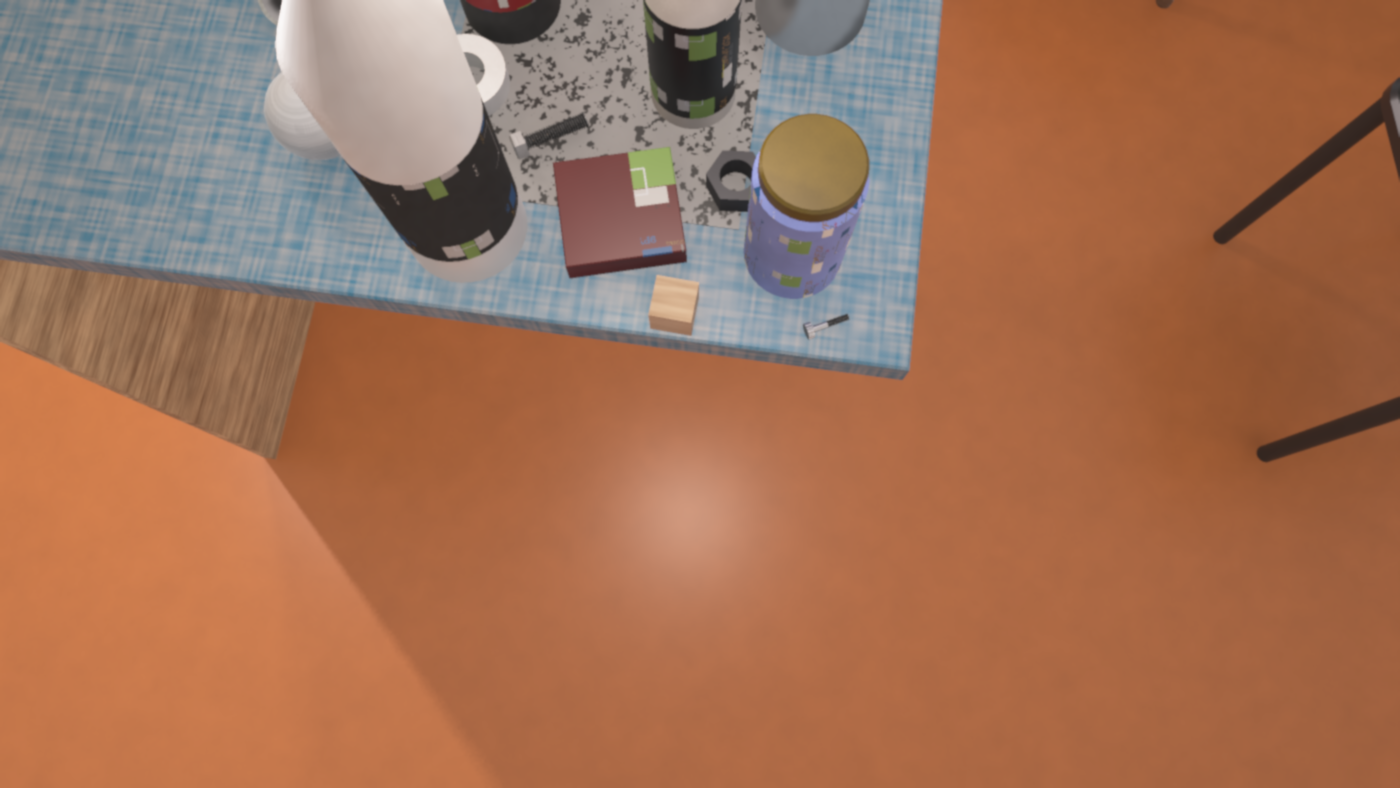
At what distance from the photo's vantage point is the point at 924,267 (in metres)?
1.683

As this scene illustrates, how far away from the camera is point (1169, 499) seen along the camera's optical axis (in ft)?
5.198

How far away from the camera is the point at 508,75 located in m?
0.749

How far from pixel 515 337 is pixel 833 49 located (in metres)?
0.998

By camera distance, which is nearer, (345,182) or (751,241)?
(751,241)

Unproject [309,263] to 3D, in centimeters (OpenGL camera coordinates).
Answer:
(-28.4, 9.5, -71.7)

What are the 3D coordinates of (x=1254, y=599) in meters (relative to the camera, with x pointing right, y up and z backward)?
(0.868, -0.322, -1.545)

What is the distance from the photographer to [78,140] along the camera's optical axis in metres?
0.741

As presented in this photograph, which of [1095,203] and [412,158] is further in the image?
[1095,203]

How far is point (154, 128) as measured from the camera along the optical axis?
0.744 metres

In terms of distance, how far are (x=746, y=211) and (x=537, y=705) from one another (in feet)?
3.370

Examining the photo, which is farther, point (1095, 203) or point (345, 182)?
point (1095, 203)

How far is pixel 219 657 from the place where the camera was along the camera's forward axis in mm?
1520

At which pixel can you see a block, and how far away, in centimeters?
(674, 305), 67.8 centimeters

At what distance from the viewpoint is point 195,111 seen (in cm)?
74.7

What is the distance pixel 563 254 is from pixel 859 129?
0.794 ft

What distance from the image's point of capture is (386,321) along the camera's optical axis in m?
1.657

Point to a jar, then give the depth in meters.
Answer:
(804, 204), 0.574 meters

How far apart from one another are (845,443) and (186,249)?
43.01 inches
